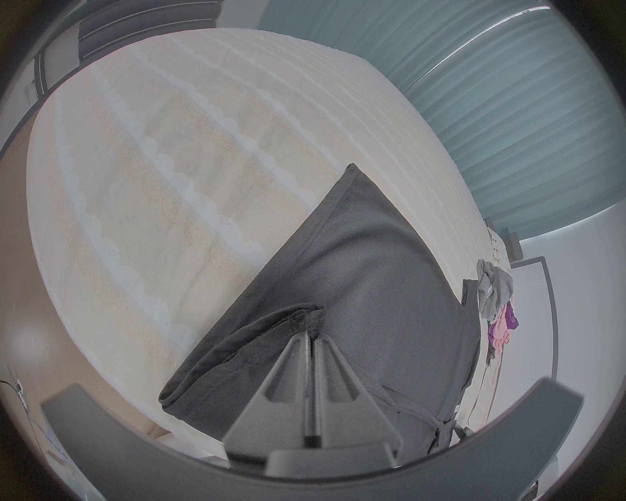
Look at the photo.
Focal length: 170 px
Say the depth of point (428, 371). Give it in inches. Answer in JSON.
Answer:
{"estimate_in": 7.7}
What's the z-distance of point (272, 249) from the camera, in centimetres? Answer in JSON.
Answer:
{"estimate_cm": 13.6}
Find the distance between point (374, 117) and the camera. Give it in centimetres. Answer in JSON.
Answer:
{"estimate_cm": 30.8}
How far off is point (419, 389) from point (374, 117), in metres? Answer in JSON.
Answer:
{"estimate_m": 0.517}
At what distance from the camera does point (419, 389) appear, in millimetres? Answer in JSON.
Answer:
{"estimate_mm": 174}
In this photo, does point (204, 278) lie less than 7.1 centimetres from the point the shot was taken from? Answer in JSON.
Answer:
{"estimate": false}
